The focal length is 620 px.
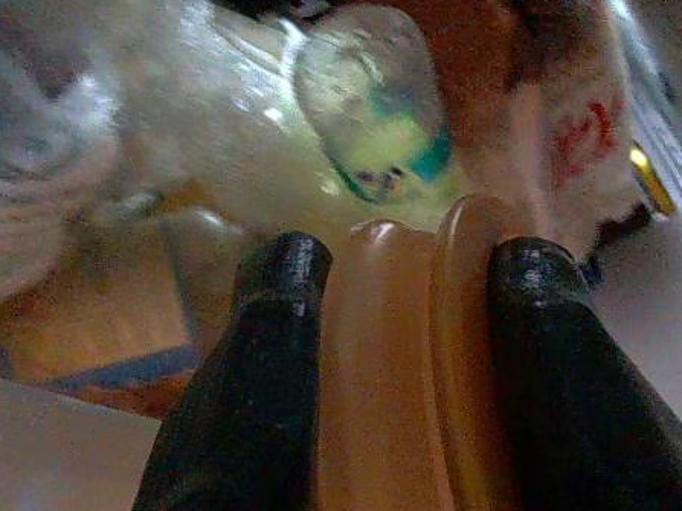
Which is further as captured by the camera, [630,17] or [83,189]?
[630,17]

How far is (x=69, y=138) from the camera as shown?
19.0cm

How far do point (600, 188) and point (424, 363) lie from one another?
0.337 m

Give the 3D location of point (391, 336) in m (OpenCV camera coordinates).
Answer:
(0.007, 0.011, 0.082)

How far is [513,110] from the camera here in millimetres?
285

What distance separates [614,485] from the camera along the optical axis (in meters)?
0.055

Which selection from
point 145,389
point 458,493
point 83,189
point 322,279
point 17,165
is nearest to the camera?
point 458,493

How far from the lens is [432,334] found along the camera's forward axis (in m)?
0.079

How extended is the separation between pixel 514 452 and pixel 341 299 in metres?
0.032

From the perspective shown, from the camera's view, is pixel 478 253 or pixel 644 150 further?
pixel 644 150

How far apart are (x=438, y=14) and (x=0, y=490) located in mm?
243

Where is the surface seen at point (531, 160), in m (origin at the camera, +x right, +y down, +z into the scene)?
(0.093, -0.046, 0.296)

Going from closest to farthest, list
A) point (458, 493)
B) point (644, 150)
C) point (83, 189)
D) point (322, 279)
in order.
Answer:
point (458, 493)
point (322, 279)
point (83, 189)
point (644, 150)

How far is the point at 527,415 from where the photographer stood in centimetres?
6.5

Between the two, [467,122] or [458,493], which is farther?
[467,122]

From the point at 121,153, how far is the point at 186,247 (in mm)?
87

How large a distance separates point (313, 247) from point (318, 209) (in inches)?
7.77

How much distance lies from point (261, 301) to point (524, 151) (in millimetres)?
242

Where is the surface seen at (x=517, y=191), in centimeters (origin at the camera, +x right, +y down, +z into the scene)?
(8.9, -3.2, 30.5)

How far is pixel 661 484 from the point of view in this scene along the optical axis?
5.5cm

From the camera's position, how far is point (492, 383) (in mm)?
75

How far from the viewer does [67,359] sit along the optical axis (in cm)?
28.0

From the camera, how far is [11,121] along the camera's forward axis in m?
0.180
